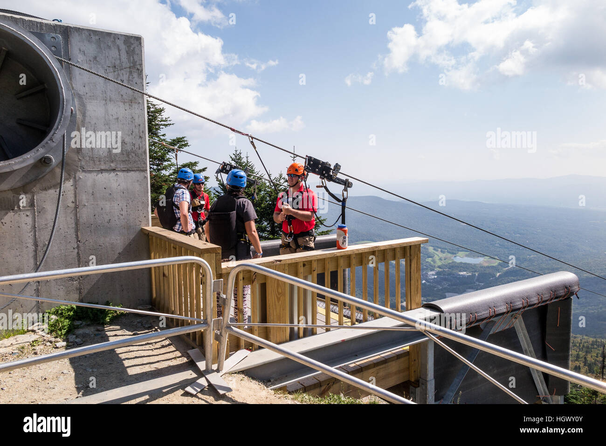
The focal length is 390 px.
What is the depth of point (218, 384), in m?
3.38
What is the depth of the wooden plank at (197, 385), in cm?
332.6
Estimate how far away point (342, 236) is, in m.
4.72
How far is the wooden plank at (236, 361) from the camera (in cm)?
376.2
